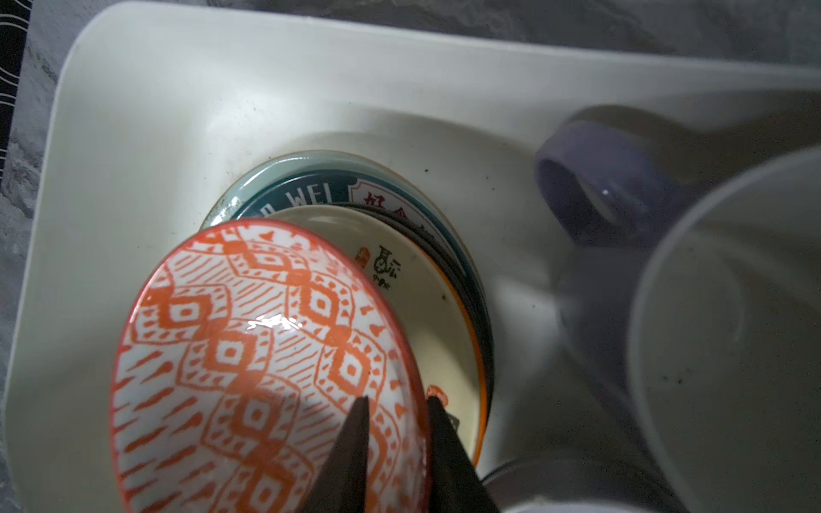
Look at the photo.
If the camera turned away from the plastic bin at column 178, row 111 by mistake, from which edge of the view would the plastic bin at column 178, row 111 leave, left or right? left
Panning which way, left or right, would carry the plastic bin at column 178, row 111 out of view before it ever reaches the centre? right
